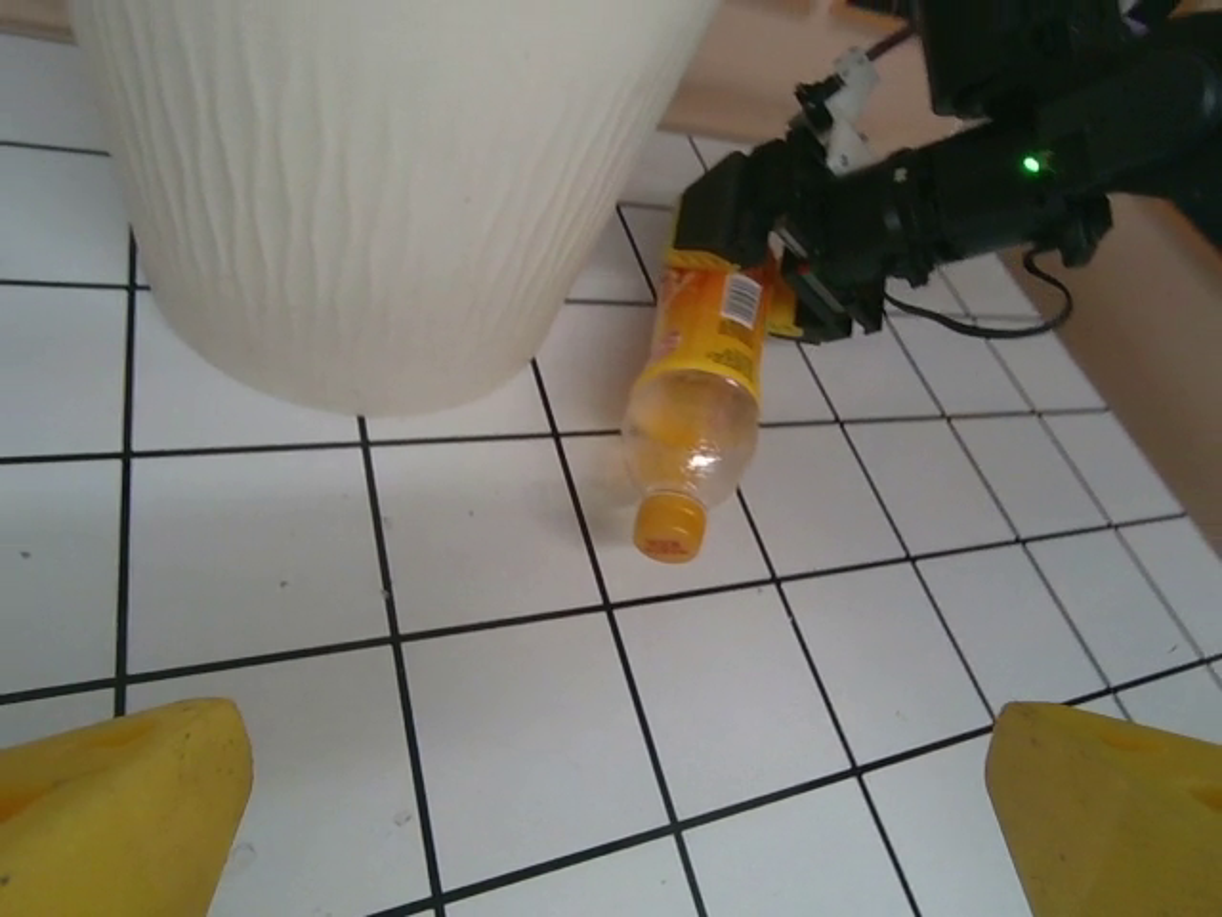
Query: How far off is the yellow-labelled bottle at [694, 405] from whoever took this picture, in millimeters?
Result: 344 millimeters or so.
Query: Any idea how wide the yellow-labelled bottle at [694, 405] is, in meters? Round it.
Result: Around 0.06 meters across.
